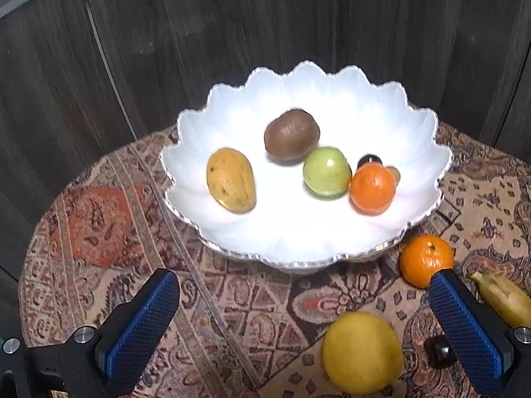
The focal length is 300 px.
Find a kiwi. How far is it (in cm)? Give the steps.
Position in the image: (291, 136)
Edge pixels: (269, 158), (312, 116)
Size in pixels = √((312 − 269)² + (158 − 116)²) = 60 px
Actual size ≈ 6.6 cm
Distance from the camera = focal length × actual size ÷ size in pixels = 300 × 6.6 ÷ 60 = 33.0 cm
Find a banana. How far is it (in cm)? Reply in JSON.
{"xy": [513, 306], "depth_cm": 19.8}
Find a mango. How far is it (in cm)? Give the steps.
Position in the image: (231, 179)
Edge pixels: (207, 186), (253, 176)
Size in pixels = √((253 − 207)² + (186 − 176)²) = 47 px
Actual size ≈ 4.8 cm
Distance from the camera = focal length × actual size ÷ size in pixels = 300 × 4.8 ÷ 47 = 30.6 cm
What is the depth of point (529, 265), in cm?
24.2
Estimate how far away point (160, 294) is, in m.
0.09
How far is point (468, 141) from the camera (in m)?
0.38
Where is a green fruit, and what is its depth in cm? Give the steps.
Position in the image: (326, 171)
Edge pixels: (327, 146), (327, 199)
Size in pixels = 199 − 146 = 53 px
Actual size ≈ 5.3 cm
Distance from the camera = focal length × actual size ÷ size in pixels = 300 × 5.3 ÷ 53 = 30.0 cm
